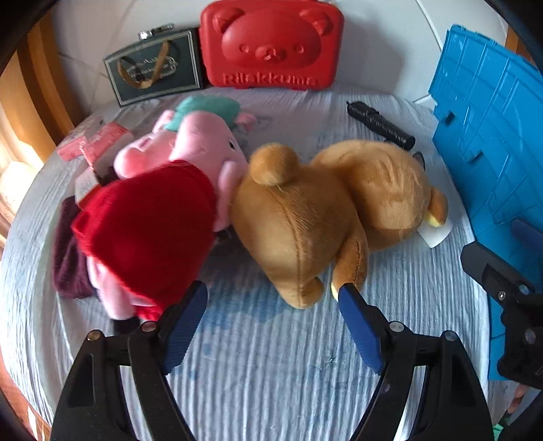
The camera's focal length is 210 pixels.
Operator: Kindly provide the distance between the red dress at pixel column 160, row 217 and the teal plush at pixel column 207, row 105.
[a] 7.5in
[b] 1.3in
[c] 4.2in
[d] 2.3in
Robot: [a] 7.5in
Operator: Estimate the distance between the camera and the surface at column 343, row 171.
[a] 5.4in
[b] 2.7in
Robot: [a] 5.4in
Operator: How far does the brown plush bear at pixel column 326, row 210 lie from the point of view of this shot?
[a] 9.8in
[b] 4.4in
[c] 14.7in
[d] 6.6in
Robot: [b] 4.4in
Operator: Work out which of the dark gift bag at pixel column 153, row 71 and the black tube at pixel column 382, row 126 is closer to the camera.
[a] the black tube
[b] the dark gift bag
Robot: [a] the black tube
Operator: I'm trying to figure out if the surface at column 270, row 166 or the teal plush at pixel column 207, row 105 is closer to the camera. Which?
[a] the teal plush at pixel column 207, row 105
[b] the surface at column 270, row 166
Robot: [b] the surface at column 270, row 166
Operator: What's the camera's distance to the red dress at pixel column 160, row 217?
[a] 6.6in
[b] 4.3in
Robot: [b] 4.3in
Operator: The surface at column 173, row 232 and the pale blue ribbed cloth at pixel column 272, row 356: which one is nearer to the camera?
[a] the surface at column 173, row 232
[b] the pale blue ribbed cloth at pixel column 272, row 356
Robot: [a] the surface at column 173, row 232
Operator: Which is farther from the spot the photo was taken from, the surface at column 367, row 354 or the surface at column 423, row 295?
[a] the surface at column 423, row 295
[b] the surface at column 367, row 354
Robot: [a] the surface at column 423, row 295
